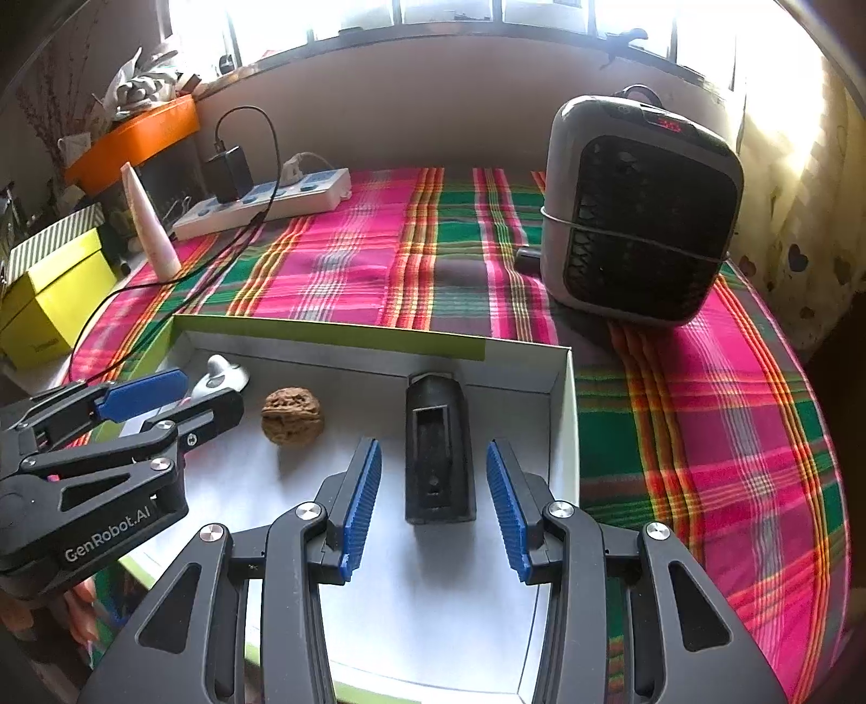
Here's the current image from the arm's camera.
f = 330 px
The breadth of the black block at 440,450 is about 1 inch.
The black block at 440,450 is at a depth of 5 inches.
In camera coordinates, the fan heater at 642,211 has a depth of 5 inches.
